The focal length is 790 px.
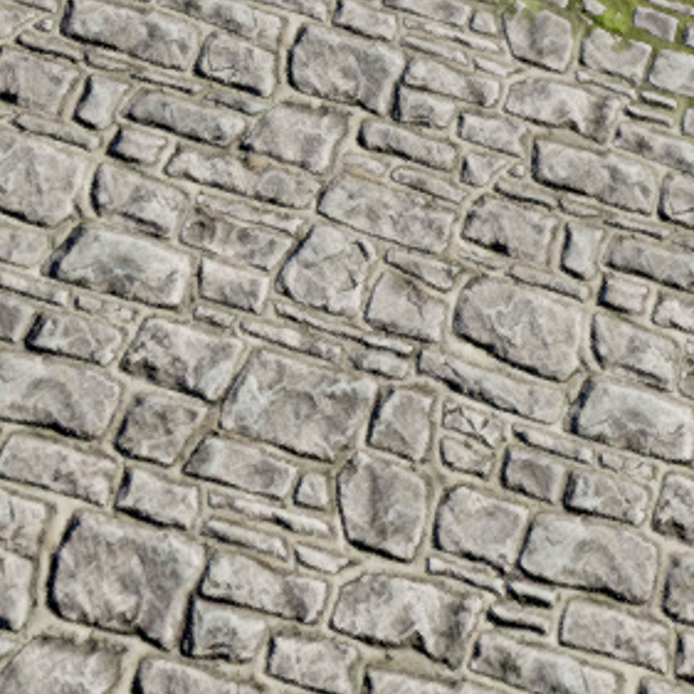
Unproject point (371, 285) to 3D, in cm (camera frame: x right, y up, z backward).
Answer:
(19, 44, -535)

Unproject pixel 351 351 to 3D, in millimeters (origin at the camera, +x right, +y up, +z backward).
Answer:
(63, 1, -5279)

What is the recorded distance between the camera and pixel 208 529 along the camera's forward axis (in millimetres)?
5121

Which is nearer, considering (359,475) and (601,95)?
(359,475)

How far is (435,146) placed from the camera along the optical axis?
5511 mm

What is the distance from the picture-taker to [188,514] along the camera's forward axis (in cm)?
514

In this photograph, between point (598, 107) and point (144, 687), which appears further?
point (598, 107)

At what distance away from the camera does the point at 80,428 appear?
5236 millimetres

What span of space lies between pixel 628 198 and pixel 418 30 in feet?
6.63

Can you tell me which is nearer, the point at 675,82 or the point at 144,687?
the point at 144,687

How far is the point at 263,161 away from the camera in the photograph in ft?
18.1

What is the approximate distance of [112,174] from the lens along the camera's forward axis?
5.51m

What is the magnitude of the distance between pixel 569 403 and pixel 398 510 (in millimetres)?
1288

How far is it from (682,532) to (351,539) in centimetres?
210

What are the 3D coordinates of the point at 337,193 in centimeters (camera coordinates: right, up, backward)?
(-5, 109, -546)

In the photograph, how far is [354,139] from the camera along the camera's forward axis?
553 cm

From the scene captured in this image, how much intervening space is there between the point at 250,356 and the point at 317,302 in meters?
0.54

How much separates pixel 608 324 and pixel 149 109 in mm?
3520

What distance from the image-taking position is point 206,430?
17.1 ft

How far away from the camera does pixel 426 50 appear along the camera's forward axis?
18.5 feet

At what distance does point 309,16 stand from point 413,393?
9.49 ft
